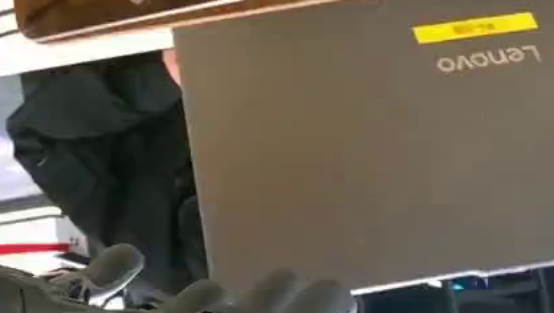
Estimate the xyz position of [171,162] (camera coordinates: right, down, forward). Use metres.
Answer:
(-0.165, 0.009, 0.878)

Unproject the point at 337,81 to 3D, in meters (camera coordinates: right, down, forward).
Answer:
(0.033, -0.042, 0.328)

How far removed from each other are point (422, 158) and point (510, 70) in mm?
79

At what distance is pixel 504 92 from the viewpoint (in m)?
0.330

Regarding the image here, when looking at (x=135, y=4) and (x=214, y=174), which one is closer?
(x=135, y=4)

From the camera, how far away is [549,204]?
0.300 m

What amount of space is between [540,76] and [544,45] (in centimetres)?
2.2

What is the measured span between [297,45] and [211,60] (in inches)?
2.00

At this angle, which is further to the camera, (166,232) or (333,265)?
(166,232)

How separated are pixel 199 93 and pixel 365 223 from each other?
0.115m

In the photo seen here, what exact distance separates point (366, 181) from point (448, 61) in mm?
91

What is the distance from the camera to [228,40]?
1.110 feet

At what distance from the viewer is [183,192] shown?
2.862ft

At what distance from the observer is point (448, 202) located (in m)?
0.298

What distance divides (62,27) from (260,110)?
0.650 ft

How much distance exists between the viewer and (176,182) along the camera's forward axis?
0.873 meters

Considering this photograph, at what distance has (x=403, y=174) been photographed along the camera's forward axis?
30.3 centimetres

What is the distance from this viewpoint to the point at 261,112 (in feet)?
1.041

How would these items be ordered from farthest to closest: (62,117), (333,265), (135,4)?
(62,117) > (333,265) > (135,4)

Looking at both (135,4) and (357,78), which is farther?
(357,78)

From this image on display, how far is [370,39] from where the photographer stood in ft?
1.125

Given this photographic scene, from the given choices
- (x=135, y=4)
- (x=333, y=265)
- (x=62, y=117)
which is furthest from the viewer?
(x=62, y=117)

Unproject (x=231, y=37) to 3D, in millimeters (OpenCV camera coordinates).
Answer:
(-28, -70, 340)
